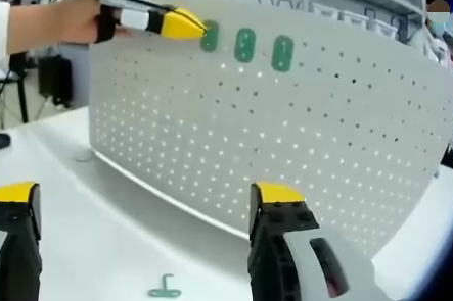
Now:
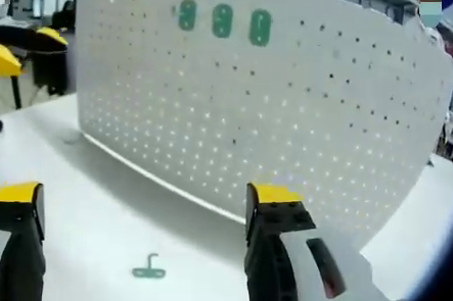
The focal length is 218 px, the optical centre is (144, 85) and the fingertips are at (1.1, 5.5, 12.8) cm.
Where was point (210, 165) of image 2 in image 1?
[225, 188]
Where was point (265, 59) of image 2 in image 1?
[269, 80]
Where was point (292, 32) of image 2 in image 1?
[300, 54]
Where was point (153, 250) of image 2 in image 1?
[168, 270]
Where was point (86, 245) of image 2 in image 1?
[100, 266]
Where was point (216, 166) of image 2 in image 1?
[231, 188]
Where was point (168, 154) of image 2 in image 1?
[183, 175]
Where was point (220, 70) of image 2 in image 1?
[224, 90]
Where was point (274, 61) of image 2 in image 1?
[279, 83]
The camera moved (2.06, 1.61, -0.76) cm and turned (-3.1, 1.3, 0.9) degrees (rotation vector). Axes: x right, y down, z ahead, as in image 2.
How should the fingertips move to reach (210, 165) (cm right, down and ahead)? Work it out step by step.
In image 1: (225, 188)
Lens distortion: too large to triangulate
Depth by eye ≈ 32.3 cm
Right of the camera ≈ 10.5 cm
Down from the camera ≈ 13.0 cm
From the fingertips = (right, down, depth) - fingertips = (10.5, 13.0, 32.3) - (1.1, 5.5, 12.8) = (9.4, 7.5, 19.5) cm
Between the fingers? no
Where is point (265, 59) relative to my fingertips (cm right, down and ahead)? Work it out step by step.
In image 1: (269, 80)
Lens distortion: too large to triangulate
Depth by eye ≈ 23.8 cm
Right of the camera ≈ 14.9 cm
Down from the camera ≈ -3.2 cm
From the fingertips = (right, down, depth) - fingertips = (14.9, -3.2, 23.8) - (1.1, 5.5, 12.8) = (13.8, -8.7, 11.0) cm
Between the fingers? no
